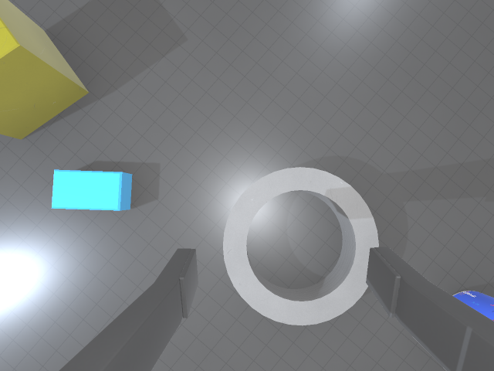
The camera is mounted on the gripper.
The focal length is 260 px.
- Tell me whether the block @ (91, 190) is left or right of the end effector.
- Left.
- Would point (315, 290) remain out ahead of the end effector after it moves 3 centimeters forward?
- Yes.
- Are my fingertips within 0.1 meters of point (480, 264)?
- No.
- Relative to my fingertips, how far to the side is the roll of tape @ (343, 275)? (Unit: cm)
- Right: 5.1 centimeters.
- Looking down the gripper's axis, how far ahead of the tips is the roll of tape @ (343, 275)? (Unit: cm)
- 5.7 centimeters.
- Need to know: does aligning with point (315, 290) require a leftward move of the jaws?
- No.
